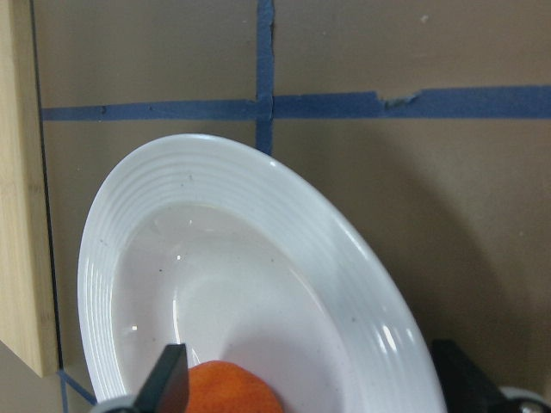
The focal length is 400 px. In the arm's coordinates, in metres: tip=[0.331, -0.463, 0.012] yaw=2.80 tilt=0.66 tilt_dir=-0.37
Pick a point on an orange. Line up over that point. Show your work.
Orange: at (222, 387)
Spot straight below the gripper: (321, 340)
Error right in the picture ≈ -0.038 m
Error up in the picture ≈ -0.023 m
Picture right, in the arm's axes = (cos(yaw), sin(yaw)) = (cos(2.80), sin(2.80)) = (-0.942, 0.335)
Picture up, in the arm's axes = (-sin(yaw), cos(yaw)) = (-0.335, -0.942)
Move = error right × picture right + error up × picture up = -0.038 × (-0.942, 0.335) + (-0.023) × (-0.335, -0.942) = (0.044, 0.009) m
New position = tip + move = (0.331, -0.463) + (0.044, 0.009) = (0.375, -0.454) m
Distance to move = √(0.044² + 0.009²) = 0.045 m
Lined up before moving (within 0.02 m)? 0.045 ≥ 0.02, so no
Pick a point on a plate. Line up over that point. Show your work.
Plate: at (213, 251)
Spot straight below the gripper: (321, 340)
Error right in the picture ≈ -0.060 m
Error up in the picture ≈ 0.033 m
Picture right, in the arm's axes = (cos(yaw), sin(yaw)) = (cos(2.80), sin(2.80)) = (-0.942, 0.335)
Picture up, in the arm's axes = (-sin(yaw), cos(yaw)) = (-0.335, -0.942)
Move = error right × picture right + error up × picture up = -0.060 × (-0.942, 0.335) + 0.033 × (-0.335, -0.942) = (0.045, -0.051) m
New position = tip + move = (0.331, -0.463) + (0.045, -0.051) = (0.376, -0.514) m
Distance to move = √(0.045² + (-0.051)²) = 0.068 m
Lined up before moving (within 0.02 m)? 0.068 ≥ 0.02, so no
